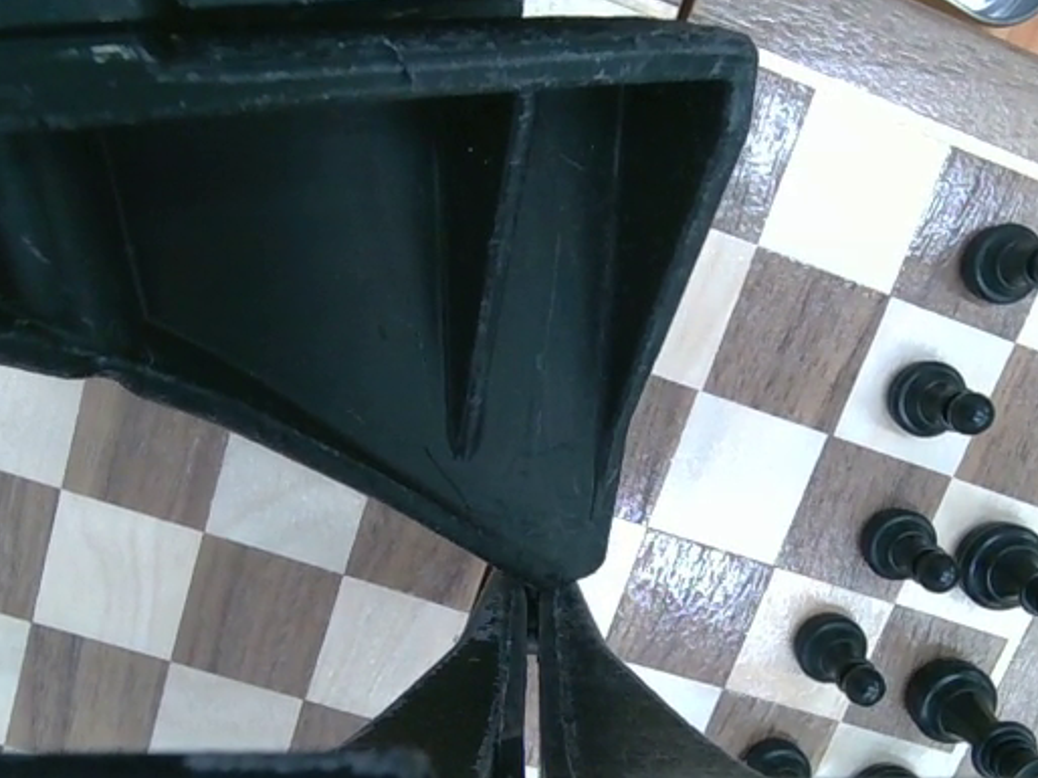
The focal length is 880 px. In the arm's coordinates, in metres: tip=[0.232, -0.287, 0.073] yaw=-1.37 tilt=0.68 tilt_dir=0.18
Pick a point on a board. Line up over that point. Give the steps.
Board: at (144, 591)
Going straight down, the gripper lands at: (537, 529)
Error right in the image ≈ -0.082 m
Error up in the image ≈ -0.014 m
Image right, in the arm's axes = (cos(yaw), sin(yaw)) = (cos(-1.37), sin(-1.37)) = (0.199, -0.980)
Image up, in the arm's axes = (-sin(yaw), cos(yaw)) = (0.980, 0.199)
Move = error right × image right + error up × image up = -0.082 × (0.199, -0.980) + (-0.014) × (0.980, 0.199) = (-0.030, 0.078) m
New position = tip + move = (0.232, -0.287) + (-0.030, 0.078) = (0.202, -0.209) m
Length of the move = √((-0.030)² + 0.078²) = 0.084 m
Lined up before the move (within 0.02 m)? 0.084 ≥ 0.02, so no
